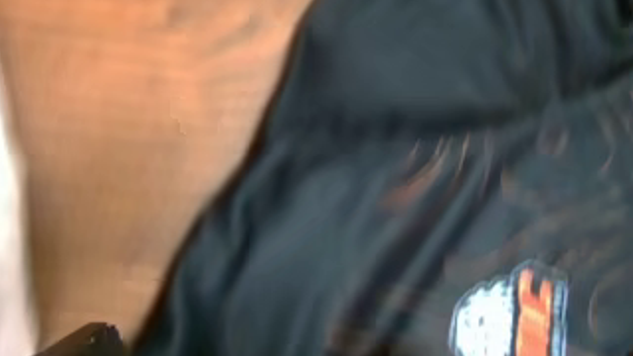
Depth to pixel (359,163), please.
0.300 meters or so.

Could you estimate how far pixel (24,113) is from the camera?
It's 0.283 meters away.

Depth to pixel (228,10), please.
Looks like 0.299 meters.

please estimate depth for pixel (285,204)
Roughly 0.293 meters.

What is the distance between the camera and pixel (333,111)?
It's 0.300 meters away.

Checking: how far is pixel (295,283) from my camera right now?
Estimated at 0.291 meters.

